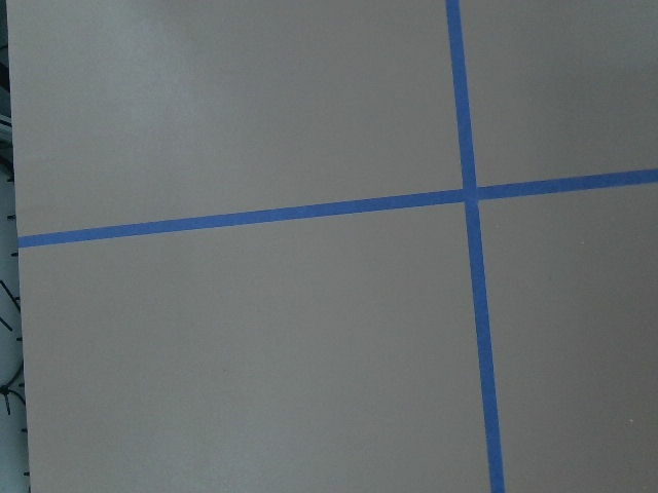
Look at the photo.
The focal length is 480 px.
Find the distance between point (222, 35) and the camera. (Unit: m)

Looks like 0.409 metres.

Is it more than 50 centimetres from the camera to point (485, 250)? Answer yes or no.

No

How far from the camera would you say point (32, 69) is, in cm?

Its depth is about 44.2 centimetres.

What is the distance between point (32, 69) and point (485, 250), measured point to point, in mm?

Around 437 millimetres, point to point.

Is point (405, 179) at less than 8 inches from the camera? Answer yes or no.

No

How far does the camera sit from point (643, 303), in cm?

Its depth is about 34.3 centimetres.

